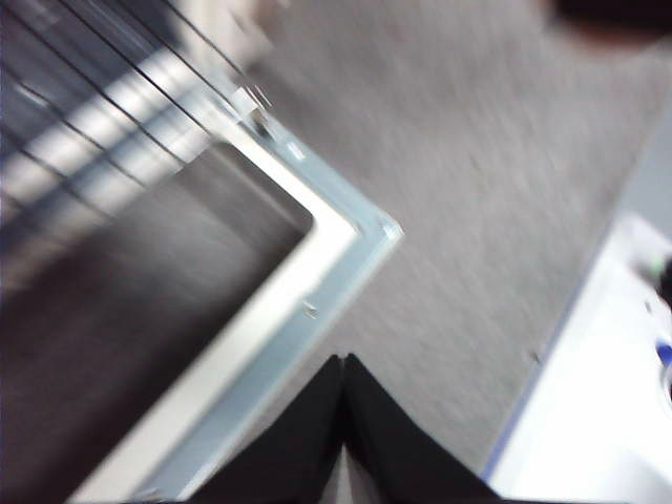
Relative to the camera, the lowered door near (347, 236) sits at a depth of 303 millimeters.
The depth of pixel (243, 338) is 263 millimeters.
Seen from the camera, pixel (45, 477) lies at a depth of 246 millimeters.
